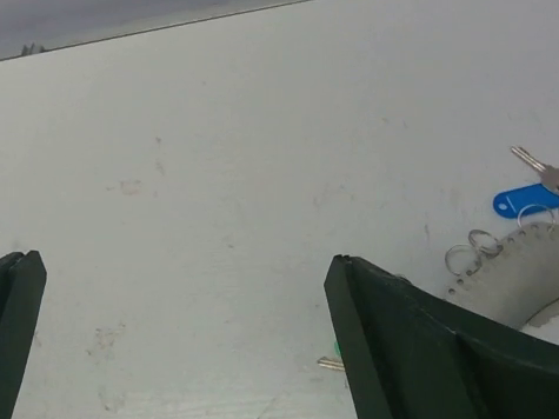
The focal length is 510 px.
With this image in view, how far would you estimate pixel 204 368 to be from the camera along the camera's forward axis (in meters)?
0.380

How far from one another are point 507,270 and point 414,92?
173 mm

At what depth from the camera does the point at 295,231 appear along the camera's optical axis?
16.69 inches

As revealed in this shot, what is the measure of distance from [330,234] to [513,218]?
0.432ft

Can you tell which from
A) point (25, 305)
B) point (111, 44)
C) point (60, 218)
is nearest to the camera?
point (25, 305)

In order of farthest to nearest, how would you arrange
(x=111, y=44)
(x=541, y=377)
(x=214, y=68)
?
(x=111, y=44), (x=214, y=68), (x=541, y=377)

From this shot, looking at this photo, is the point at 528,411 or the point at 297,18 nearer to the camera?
the point at 528,411

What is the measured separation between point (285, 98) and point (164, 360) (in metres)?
0.263

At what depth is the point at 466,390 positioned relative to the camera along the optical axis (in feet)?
0.271

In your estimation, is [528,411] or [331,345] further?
[331,345]

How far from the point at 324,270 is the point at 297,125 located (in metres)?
0.143

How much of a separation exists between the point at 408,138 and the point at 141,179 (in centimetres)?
23.9

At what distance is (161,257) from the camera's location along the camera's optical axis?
0.428 meters

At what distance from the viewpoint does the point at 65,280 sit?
429mm

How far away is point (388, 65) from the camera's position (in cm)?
49.1

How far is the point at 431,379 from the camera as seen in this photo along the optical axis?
9.4cm

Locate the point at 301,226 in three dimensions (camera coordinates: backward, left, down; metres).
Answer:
(-0.425, -0.016, 0.014)

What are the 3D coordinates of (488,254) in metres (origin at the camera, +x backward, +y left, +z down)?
(-0.393, -0.147, 0.032)

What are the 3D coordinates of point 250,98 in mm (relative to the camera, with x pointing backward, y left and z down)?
(-498, 30, -108)

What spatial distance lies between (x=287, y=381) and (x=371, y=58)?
1.001 ft

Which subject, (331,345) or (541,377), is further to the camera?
(331,345)

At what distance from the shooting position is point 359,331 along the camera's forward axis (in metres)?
0.129

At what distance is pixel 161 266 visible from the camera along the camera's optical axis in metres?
0.424
